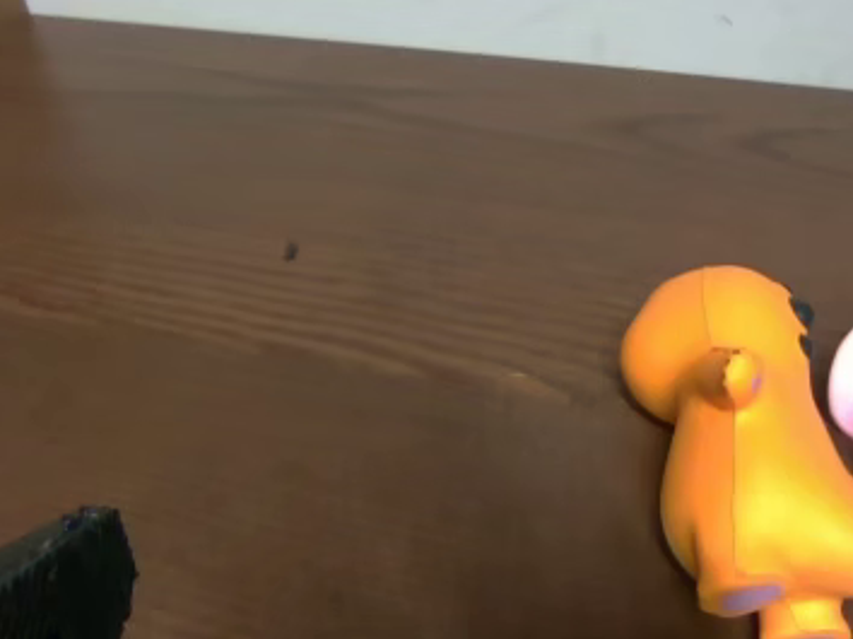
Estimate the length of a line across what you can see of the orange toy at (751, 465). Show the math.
Actual size ≈ 5.5 cm
Edge pixels: (662, 497), (828, 439)
Apparent size = √((828 - 662)² + (497 - 439)²) = 176 px
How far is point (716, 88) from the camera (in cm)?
57.2
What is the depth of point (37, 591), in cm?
8.0
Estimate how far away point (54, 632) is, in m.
0.084
